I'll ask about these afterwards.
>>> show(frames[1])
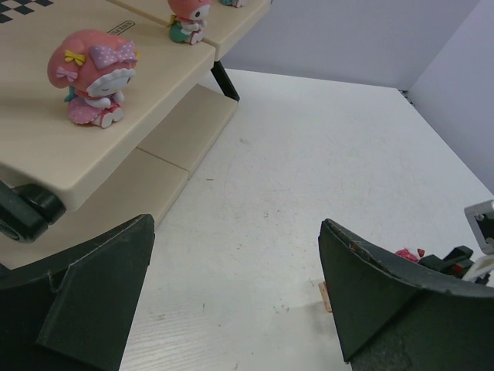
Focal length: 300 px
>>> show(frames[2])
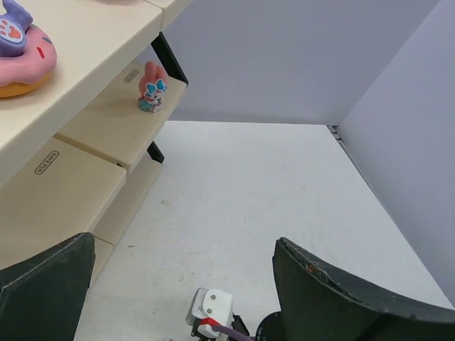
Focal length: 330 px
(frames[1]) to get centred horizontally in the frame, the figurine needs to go right.
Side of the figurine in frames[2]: left.
